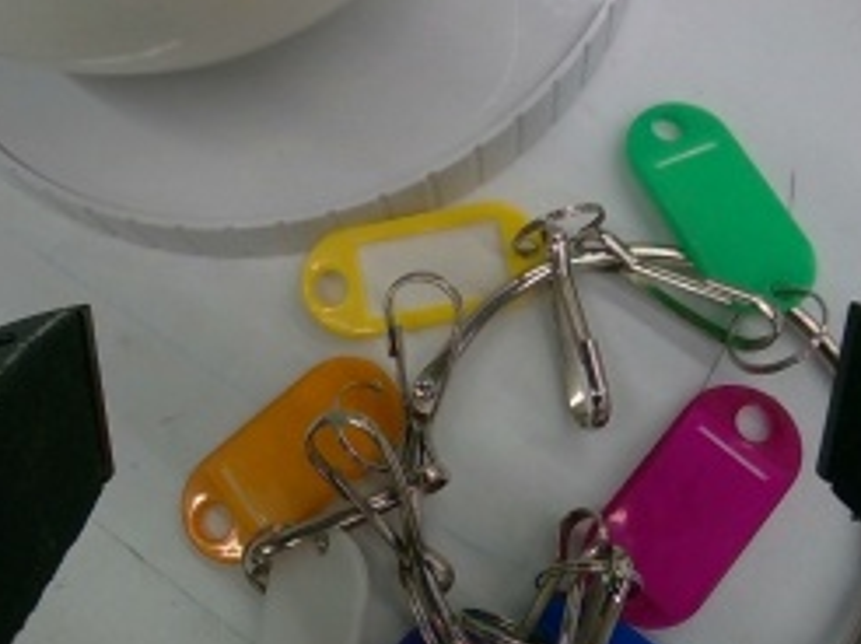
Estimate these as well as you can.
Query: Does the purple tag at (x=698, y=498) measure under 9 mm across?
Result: nope
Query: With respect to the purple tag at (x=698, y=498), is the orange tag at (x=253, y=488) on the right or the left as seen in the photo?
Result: left
